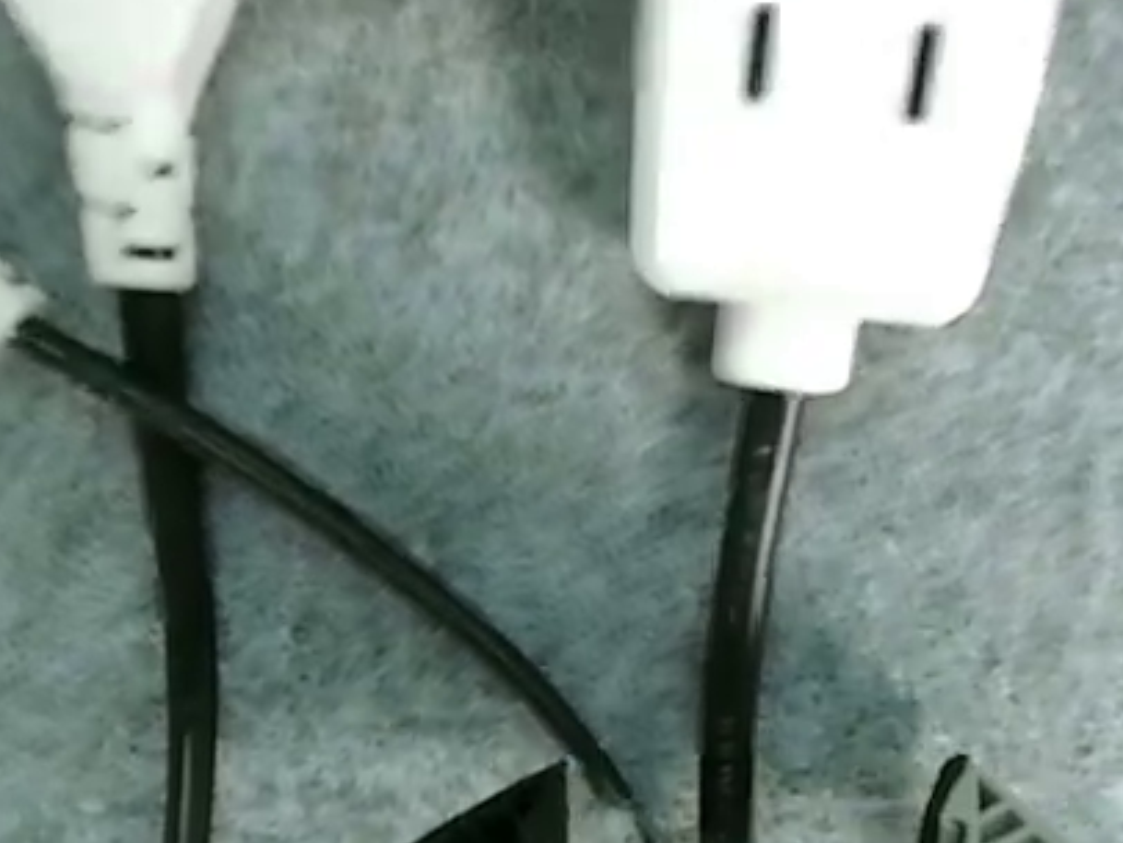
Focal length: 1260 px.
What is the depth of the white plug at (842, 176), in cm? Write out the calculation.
Physical size: about 2.9 cm
Endpoints: (634, 176), (1016, 176)
Size in pixels = 1016 - 634 = 382 px
Depth = focal length * physical size / size in pixels = 1260 * 2.9 / 382 = 9.6 cm
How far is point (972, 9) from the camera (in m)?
0.092
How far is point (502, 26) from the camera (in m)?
0.112
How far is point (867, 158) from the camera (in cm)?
9.6
